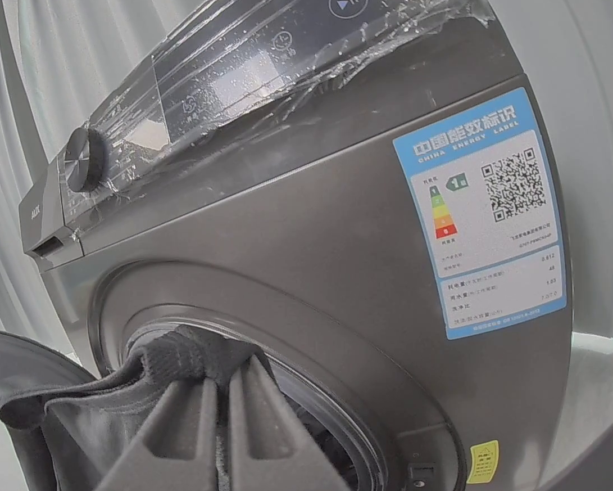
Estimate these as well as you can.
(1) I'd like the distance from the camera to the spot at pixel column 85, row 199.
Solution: Around 21.6 centimetres.
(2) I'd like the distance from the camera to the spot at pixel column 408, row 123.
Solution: Around 13.0 centimetres.
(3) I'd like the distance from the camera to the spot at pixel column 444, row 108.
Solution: Around 12.4 centimetres.
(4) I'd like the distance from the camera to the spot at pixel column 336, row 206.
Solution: Around 15.5 centimetres.
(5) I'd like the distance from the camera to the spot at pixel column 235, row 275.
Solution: Around 20.1 centimetres.
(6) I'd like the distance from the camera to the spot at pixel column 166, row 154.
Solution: Around 16.7 centimetres.
